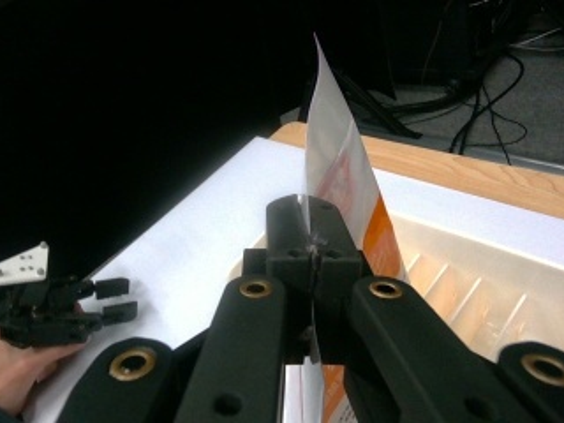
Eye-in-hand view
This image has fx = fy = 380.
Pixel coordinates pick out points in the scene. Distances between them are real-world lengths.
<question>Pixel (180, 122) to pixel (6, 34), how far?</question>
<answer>477 mm</answer>
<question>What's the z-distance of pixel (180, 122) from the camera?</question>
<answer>1154 mm</answer>
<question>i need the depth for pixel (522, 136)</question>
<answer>1412 mm</answer>
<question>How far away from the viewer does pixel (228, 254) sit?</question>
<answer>489 mm</answer>
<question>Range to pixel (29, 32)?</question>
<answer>818 mm</answer>
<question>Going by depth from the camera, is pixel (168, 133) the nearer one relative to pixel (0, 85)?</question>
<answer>Nope</answer>
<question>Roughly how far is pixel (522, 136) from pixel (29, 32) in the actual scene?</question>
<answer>1547 mm</answer>
